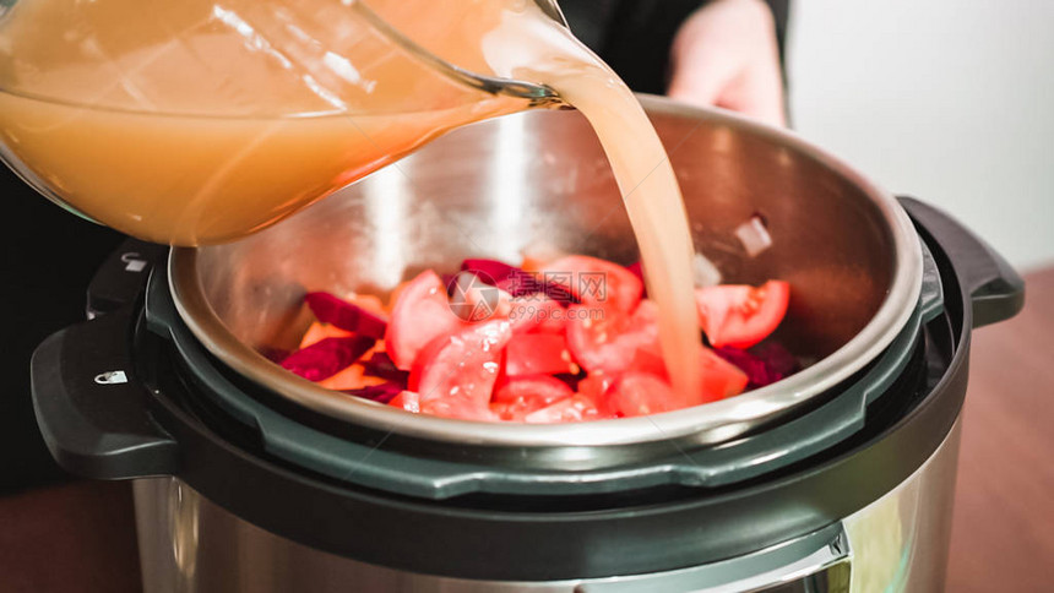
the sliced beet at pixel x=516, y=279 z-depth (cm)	60.1
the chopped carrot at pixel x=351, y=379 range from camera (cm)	56.6
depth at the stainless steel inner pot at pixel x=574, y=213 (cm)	61.9
